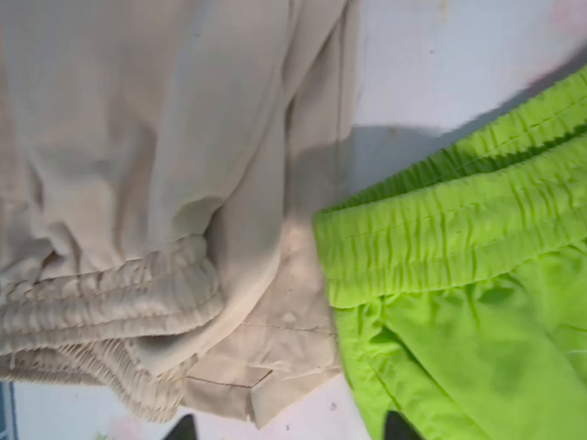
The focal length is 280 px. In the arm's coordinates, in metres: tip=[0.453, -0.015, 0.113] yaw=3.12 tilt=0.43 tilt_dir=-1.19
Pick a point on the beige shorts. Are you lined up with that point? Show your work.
Beige shorts: at (135, 160)
Where the gripper would land: (312, 332)
Gap right in the picture ≈ -0.103 m
Gap up in the picture ≈ 0.101 m
Picture right, in the arm's axes = (cos(yaw), sin(yaw)) = (cos(3.12), sin(3.12)) = (-1.000, 0.022)
Picture up, in the arm's axes = (-sin(yaw), cos(yaw)) = (-0.022, -1.000)
Move = gap right * picture right + gap up * picture up = -0.103 * (-1.000, 0.022) + 0.101 * (-0.022, -1.000) = (0.101, -0.103) m
Goal = tip + move = (0.453, -0.015) + (0.101, -0.103) = (0.554, -0.118) m
Length of the move = sqrt(0.101^2 + (-0.103)^2) = 0.144 m
Lined up (within 0.02 m)? 0.144 >= 0.02, so no
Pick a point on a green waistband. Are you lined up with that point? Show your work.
Green waistband: at (464, 243)
Where the gripper would land: (312, 332)
Gap right in the picture ≈ 0.081 m
Gap up in the picture ≈ 0.054 m
Picture right, in the arm's axes = (cos(yaw), sin(yaw)) = (cos(3.12), sin(3.12)) = (-1.000, 0.022)
Picture up, in the arm's axes = (-sin(yaw), cos(yaw)) = (-0.022, -1.000)
Move = gap right * picture right + gap up * picture up = 0.081 * (-1.000, 0.022) + 0.054 * (-0.022, -1.000) = (-0.082, -0.052) m
Goal = tip + move = (0.453, -0.015) + (-0.082, -0.052) = (0.371, -0.067) m
Length of the move = sqrt((-0.082)^2 + (-0.052)^2) = 0.097 m
Lined up (within 0.02 m)? 0.097 >= 0.02, so no
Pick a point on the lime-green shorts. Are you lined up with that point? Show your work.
Lime-green shorts: at (509, 327)
Where the gripper would land: (312, 332)
Gap right in the picture ≈ 0.106 m
Gap up in the picture ≈ 0.012 m
Picture right, in the arm's axes = (cos(yaw), sin(yaw)) = (cos(3.12), sin(3.12)) = (-1.000, 0.022)
Picture up, in the arm's axes = (-sin(yaw), cos(yaw)) = (-0.022, -1.000)
Move = gap right * picture right + gap up * picture up = 0.106 * (-1.000, 0.022) + 0.012 * (-0.022, -1.000) = (-0.106, -0.010) m
Goal = tip + move = (0.453, -0.015) + (-0.106, -0.010) = (0.347, -0.025) m
Length of the move = sqrt((-0.106)^2 + (-0.010)^2) = 0.106 m
Lined up (within 0.02 m)? 0.106 >= 0.02, so no
